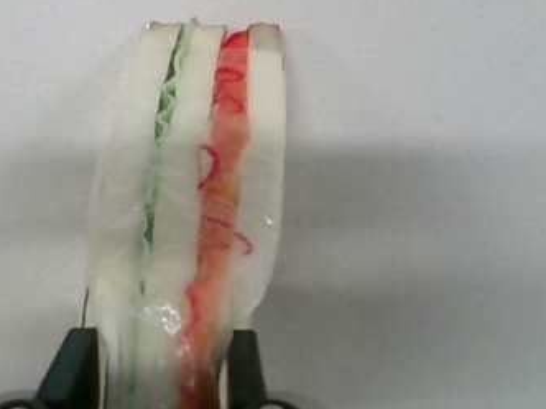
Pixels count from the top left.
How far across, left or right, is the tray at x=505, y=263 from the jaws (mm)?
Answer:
126 millimetres right or so.
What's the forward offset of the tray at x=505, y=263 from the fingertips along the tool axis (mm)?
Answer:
Roughly 81 millimetres ahead of the tips.
